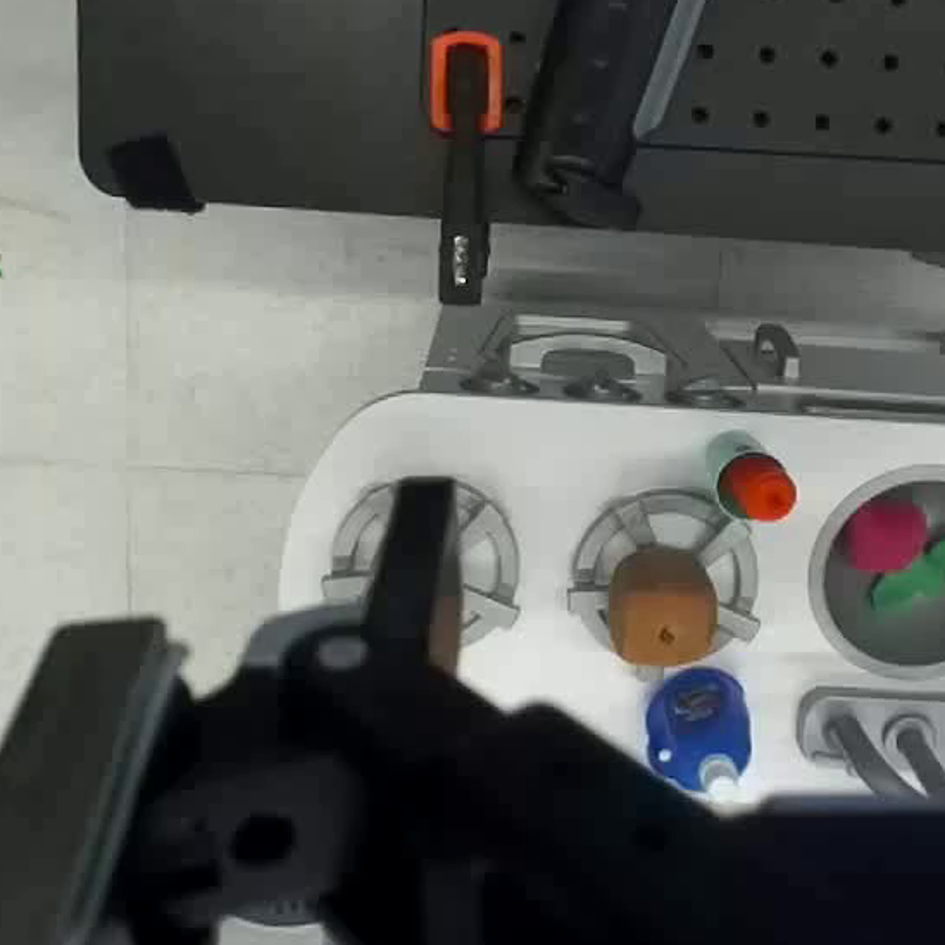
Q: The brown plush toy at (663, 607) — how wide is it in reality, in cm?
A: 7.5 cm
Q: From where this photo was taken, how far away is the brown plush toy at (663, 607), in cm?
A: 84.8 cm
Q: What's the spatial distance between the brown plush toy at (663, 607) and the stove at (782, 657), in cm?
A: 13.1 cm
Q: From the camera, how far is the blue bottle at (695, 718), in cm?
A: 89.1 cm
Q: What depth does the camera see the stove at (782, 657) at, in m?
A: 0.927 m
